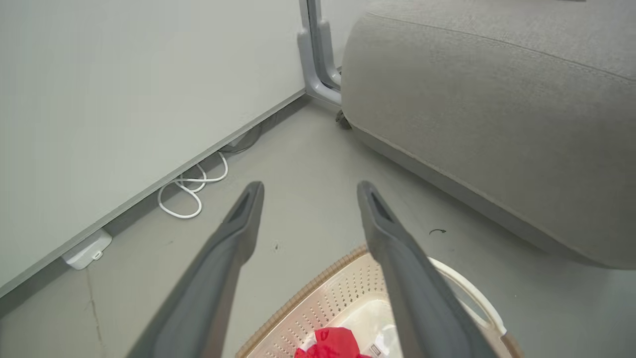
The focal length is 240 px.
As far as I can tell, pixel (375, 286) is 0.391 metres from the camera.
From the lens, pixel (88, 285) is about 0.497 metres away.
The vector from pixel (334, 196) to pixel (583, 280) has a length of 0.470 metres.
Between pixel (156, 214) and pixel (93, 112), the one lying at greater depth is pixel (156, 214).
Pixel (583, 280) is at a depth of 0.385 metres.
